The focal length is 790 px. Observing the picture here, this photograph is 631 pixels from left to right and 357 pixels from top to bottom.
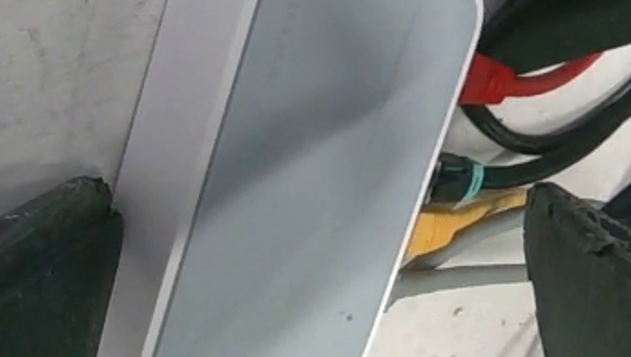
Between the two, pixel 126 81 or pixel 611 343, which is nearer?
pixel 611 343

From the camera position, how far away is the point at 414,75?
164 mm

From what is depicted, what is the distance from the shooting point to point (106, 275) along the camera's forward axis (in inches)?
5.69

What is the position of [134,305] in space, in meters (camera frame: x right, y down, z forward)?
(-0.033, 0.023, 0.150)

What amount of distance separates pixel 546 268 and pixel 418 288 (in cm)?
11.6

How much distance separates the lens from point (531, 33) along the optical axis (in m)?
0.209

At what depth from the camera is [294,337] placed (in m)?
0.177

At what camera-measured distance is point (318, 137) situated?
154mm

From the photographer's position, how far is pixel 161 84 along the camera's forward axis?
145 mm

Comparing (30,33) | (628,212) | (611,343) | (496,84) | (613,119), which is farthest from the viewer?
(613,119)

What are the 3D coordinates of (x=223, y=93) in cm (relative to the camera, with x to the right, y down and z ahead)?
(-1.6, -1.5, 13.6)

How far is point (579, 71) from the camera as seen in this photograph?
25.6cm

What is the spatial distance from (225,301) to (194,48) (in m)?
0.050

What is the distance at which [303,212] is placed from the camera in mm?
162

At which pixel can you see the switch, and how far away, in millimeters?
(303, 168), 156 millimeters

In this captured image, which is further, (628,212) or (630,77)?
(630,77)

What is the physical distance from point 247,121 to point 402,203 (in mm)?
55

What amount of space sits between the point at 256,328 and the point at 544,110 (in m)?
0.143
